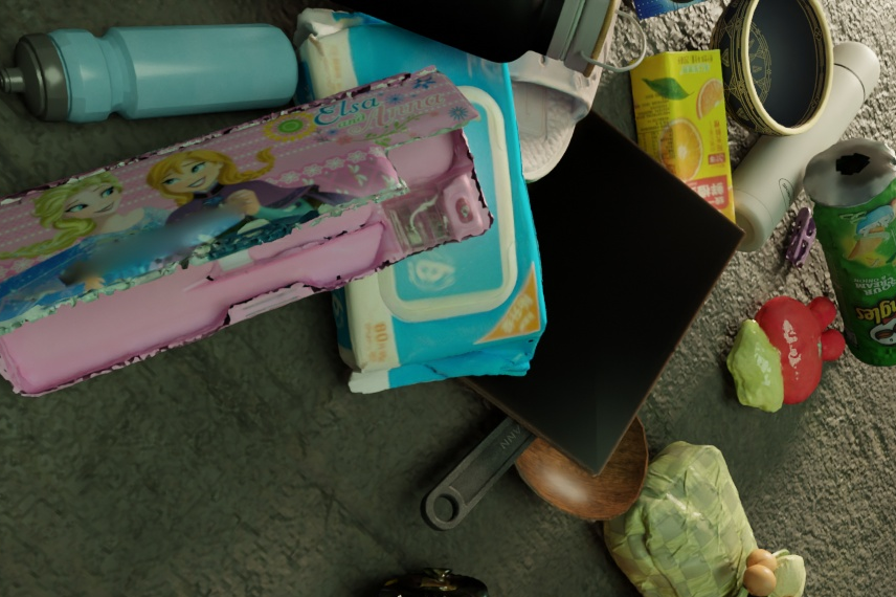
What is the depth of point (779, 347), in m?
0.777
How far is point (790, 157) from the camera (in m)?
0.754
